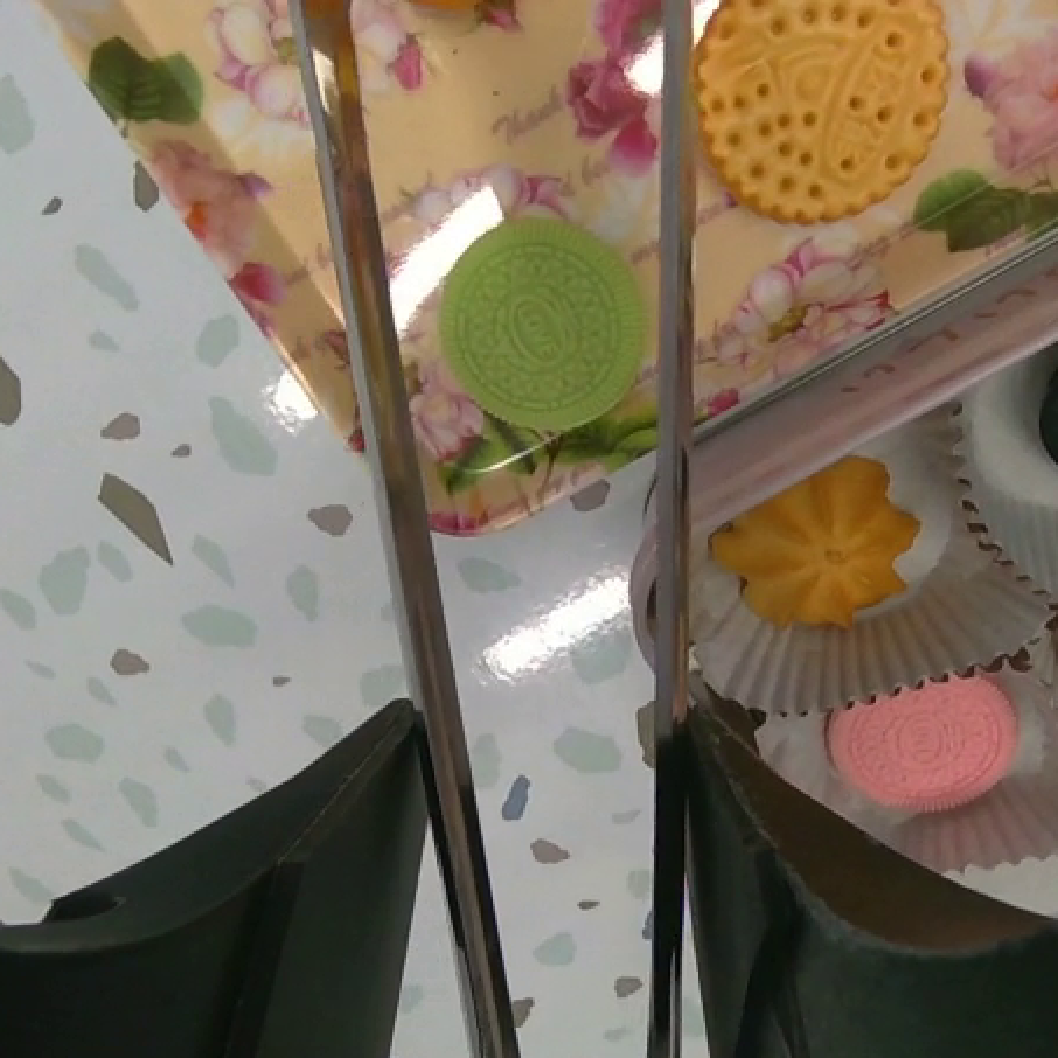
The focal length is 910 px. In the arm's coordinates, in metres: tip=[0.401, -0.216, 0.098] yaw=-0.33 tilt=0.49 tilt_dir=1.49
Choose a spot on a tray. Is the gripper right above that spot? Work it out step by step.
Tray: at (517, 106)
Going straight down, the gripper lands at: (608, 547)
Error right in the picture ≈ -0.019 m
Error up in the picture ≈ 0.097 m
Picture right, in the arm's axes = (cos(yaw), sin(yaw)) = (cos(-0.33), sin(-0.33)) = (0.946, -0.324)
Picture up, in the arm's axes = (-sin(yaw), cos(yaw)) = (0.324, 0.946)
Move = error right · picture right + error up · picture up = -0.019 · (0.946, -0.324) + 0.097 · (0.324, 0.946) = (0.013, 0.098) m
Target = tip + move = (0.401, -0.216) + (0.013, 0.098) = (0.414, -0.118) m
Distance to move = √(0.013² + 0.098²) = 0.099 m
Lined up (within 0.02 m)? 0.099 ≥ 0.02, so no
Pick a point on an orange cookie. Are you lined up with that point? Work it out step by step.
Orange cookie: at (816, 94)
Going straight down, the gripper lands at: (608, 547)
Error right in the picture ≈ 0.039 m
Error up in the picture ≈ 0.098 m
Picture right, in the arm's axes = (cos(yaw), sin(yaw)) = (cos(-0.33), sin(-0.33)) = (0.946, -0.324)
Picture up, in the arm's axes = (-sin(yaw), cos(yaw)) = (0.324, 0.946)
Move = error right · picture right + error up · picture up = 0.039 · (0.946, -0.324) + 0.098 · (0.324, 0.946) = (0.069, 0.080) m
Target = tip + move = (0.401, -0.216) + (0.069, 0.080) = (0.470, -0.136) m
Distance to move = √(0.069² + 0.080²) = 0.106 m
Lined up (within 0.02 m)? 0.106 ≥ 0.02, so no
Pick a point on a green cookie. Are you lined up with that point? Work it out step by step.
Green cookie: at (543, 304)
Going straight down, the gripper lands at: (608, 547)
Error right in the picture ≈ -0.014 m
Error up in the picture ≈ 0.059 m
Picture right, in the arm's axes = (cos(yaw), sin(yaw)) = (cos(-0.33), sin(-0.33)) = (0.946, -0.324)
Picture up, in the arm's axes = (-sin(yaw), cos(yaw)) = (0.324, 0.946)
Move = error right · picture right + error up · picture up = -0.014 · (0.946, -0.324) + 0.059 · (0.324, 0.946) = (0.006, 0.060) m
Target = tip + move = (0.401, -0.216) + (0.006, 0.060) = (0.407, -0.156) m
Distance to move = √(0.006² + 0.060²) = 0.060 m
Lined up (within 0.02 m)? 0.060 ≥ 0.02, so no
